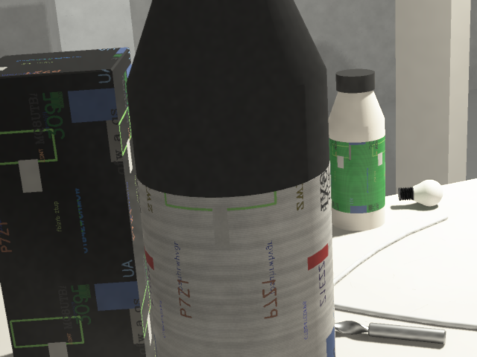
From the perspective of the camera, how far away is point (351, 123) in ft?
1.95

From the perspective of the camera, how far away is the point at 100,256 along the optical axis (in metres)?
0.39

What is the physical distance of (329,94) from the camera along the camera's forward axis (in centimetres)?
387.1

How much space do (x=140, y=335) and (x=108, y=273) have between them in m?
0.04

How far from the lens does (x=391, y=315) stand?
483mm

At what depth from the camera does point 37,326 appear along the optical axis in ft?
1.32

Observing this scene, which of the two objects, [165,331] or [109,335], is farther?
[109,335]

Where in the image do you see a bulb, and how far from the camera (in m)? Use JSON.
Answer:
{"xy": [422, 193], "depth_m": 0.652}

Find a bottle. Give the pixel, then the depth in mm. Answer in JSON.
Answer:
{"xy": [357, 153], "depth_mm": 600}

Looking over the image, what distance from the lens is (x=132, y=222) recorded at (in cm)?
39.3

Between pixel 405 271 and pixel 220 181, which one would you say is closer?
pixel 220 181

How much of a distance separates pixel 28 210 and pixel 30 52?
3093 millimetres

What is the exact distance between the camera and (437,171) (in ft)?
5.79

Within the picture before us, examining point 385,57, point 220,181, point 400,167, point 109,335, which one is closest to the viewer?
point 220,181

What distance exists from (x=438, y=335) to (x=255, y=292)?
205mm

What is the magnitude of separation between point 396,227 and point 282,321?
1.153 feet

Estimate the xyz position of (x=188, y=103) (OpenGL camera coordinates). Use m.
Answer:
(-0.017, 0.026, -0.262)

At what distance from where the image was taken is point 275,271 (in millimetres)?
283

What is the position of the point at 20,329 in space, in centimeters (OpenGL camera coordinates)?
(-11.3, -7.9, -40.4)
